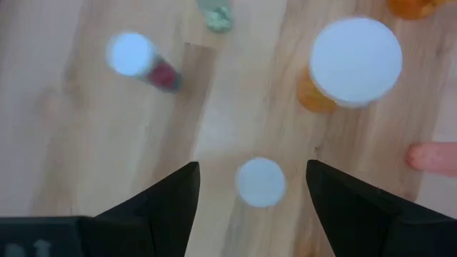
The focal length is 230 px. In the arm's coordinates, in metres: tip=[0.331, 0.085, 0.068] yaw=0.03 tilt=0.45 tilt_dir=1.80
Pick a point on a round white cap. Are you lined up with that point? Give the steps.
Round white cap: at (260, 179)
Where the gripper would land: (252, 168)
Offset right in the image ~ 0.005 m
Offset up in the image ~ -0.005 m
Image right, in the arm's axes = (cos(yaw), sin(yaw)) = (cos(0.03), sin(0.03)) = (1.000, 0.030)
Image up, in the arm's axes = (-sin(yaw), cos(yaw)) = (-0.030, 1.000)
Move = offset right * image right + offset up * image up = 0.005 * (1.000, 0.030) + (-0.005) * (-0.030, 1.000) = (0.005, -0.005) m
New position = tip + move = (0.331, 0.085) + (0.005, -0.005) = (0.336, 0.080) m
Distance to move = sqrt(0.005**2 + (-0.005)**2) = 0.007 m
Lined up (within 0.02 m)? 0.007 < 0.02, so yes
